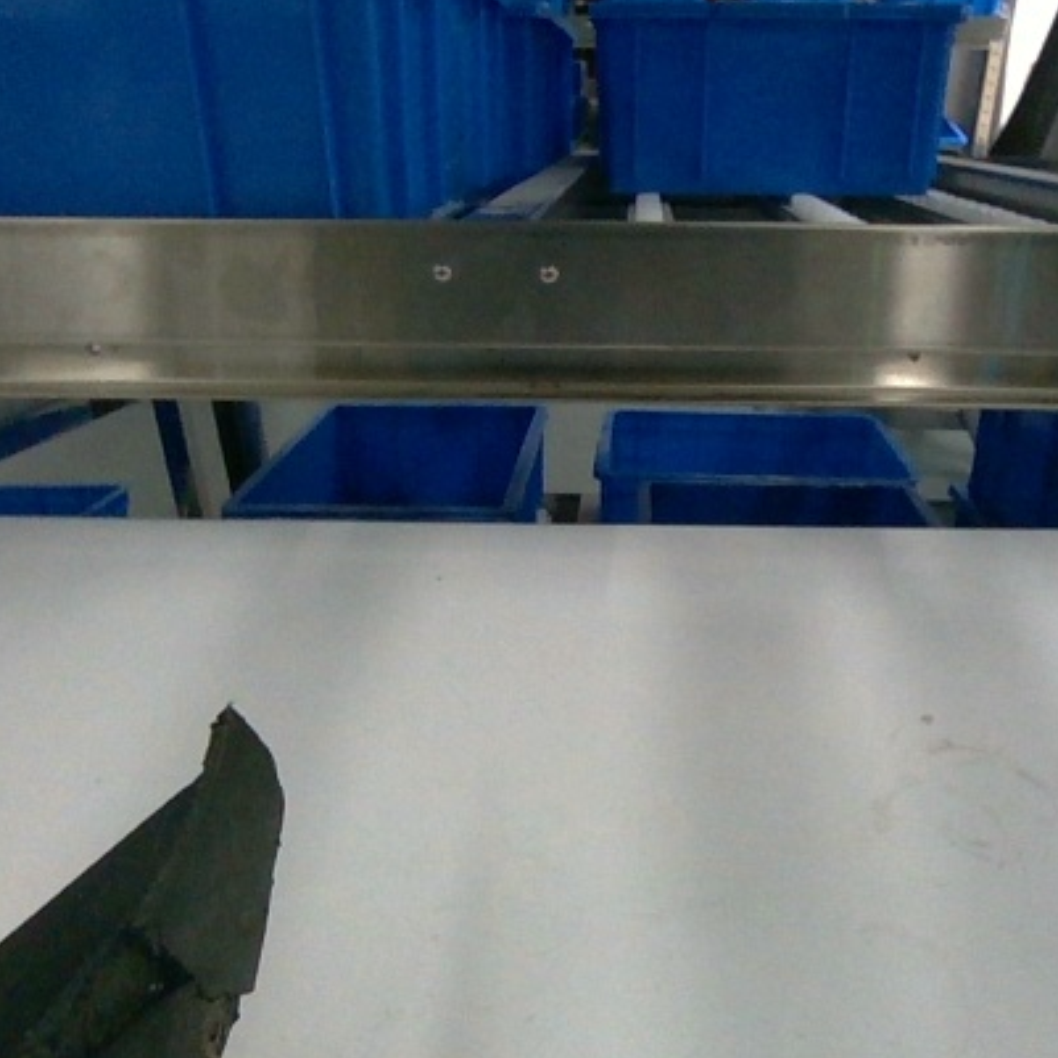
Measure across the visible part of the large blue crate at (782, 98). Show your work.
Actual size ≈ 31.0 cm
Opposite edges: (600, 98), (943, 98)
Size in the image = 943 − 600 = 343 px
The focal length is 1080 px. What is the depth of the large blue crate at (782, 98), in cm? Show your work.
Depth = focal length × actual size ÷ size in the image = 1080 × 31.0 ÷ 343 = 97.6 cm
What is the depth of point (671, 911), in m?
0.399
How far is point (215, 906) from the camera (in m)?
0.084
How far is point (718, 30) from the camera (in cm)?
94.8
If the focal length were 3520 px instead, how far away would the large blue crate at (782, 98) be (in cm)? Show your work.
Depth = focal length × actual size ÷ size in the image = 3520 × 31.0 ÷ 343 = 318.1 cm
